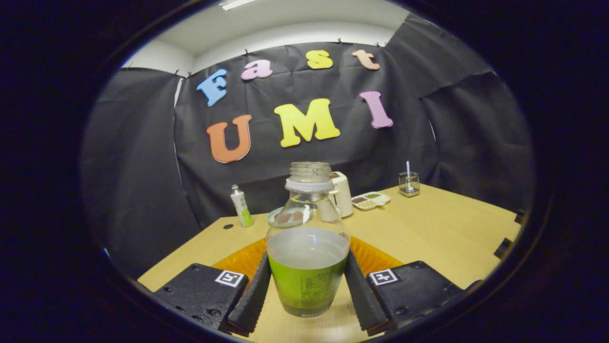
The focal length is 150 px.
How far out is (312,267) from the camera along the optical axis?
0.264 feet

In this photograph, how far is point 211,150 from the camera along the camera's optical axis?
0.790 meters

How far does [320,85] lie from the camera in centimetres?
79.3

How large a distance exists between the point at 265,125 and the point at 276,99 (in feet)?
0.665

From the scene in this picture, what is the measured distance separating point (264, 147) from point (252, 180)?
0.702 feet

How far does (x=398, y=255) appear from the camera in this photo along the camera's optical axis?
22.9cm

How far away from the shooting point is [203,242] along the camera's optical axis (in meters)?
0.404

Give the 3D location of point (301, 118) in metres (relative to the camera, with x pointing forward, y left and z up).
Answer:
(0.798, 0.041, 0.356)

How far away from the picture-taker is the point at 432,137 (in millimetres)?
793

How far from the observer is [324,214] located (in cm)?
10.0

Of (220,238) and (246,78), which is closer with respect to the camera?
(220,238)

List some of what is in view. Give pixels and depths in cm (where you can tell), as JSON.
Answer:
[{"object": "white appliance", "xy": [341, 193], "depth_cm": 49.3}, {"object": "wooden table", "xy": [442, 233]}, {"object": "round plate", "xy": [285, 216], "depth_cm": 10.2}]

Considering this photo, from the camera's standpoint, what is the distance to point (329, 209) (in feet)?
0.340

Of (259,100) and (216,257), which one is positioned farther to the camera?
(259,100)

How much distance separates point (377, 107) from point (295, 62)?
66.2cm

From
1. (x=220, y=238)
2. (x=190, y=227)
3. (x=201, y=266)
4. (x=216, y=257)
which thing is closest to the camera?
(x=201, y=266)

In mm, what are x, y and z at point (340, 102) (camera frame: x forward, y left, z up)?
(798, -189, 486)

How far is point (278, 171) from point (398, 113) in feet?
2.880
